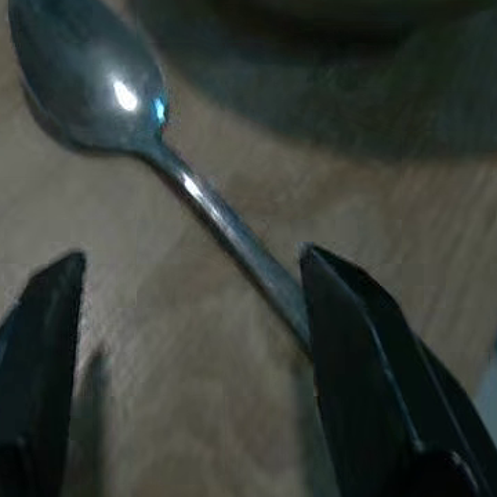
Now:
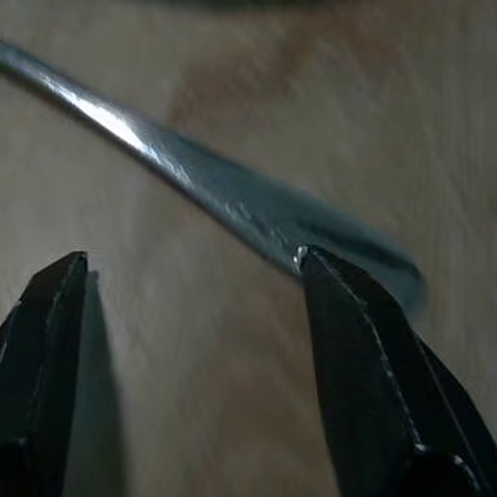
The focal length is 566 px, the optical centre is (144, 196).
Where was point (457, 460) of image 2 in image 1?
on the gripper
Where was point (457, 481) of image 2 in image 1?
on the gripper
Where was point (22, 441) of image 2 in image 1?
on the gripper
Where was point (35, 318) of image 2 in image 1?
on the gripper
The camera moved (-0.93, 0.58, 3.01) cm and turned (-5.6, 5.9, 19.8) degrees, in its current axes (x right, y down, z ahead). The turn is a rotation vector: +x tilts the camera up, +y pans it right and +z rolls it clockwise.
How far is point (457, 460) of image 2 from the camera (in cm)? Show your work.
Same point in image 1: it moves with the camera, so can't triangulate
Depth by eye ≈ 6.3 cm
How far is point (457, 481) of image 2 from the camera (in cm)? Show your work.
Same point in image 1: it moves with the camera, so can't triangulate
Depth by eye ≈ 6.3 cm
